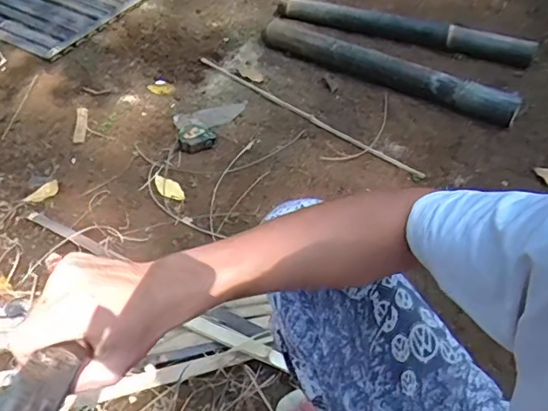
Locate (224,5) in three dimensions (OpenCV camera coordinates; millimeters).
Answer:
(-165, -669, 1738)

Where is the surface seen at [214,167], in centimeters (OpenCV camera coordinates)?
(-13.9, -8.9, 122.1)

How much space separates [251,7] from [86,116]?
27.23 inches

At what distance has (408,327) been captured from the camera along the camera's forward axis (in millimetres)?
525

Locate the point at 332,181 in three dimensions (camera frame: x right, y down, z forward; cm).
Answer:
(13.2, -5.3, 117.2)

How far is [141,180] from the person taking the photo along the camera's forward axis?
3.910ft

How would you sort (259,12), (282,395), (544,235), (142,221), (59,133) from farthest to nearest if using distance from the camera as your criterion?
(259,12), (59,133), (142,221), (282,395), (544,235)

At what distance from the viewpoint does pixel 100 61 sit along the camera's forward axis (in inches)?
59.98

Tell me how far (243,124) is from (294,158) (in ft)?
0.58

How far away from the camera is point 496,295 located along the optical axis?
0.36m

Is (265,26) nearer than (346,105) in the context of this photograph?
No

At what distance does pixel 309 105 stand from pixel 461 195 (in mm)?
956

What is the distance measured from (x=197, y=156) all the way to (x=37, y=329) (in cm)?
91.6

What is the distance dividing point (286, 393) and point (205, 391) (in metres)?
0.14

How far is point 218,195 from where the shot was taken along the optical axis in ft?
3.79

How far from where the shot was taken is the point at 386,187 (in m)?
1.17

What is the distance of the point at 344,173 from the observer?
3.901 feet

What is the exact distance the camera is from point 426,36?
4.768 ft

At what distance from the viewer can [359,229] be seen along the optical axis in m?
0.44

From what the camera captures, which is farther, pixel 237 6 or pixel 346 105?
pixel 237 6

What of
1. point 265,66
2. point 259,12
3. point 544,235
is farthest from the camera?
point 259,12

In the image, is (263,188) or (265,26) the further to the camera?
(265,26)

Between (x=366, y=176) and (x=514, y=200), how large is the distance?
800mm
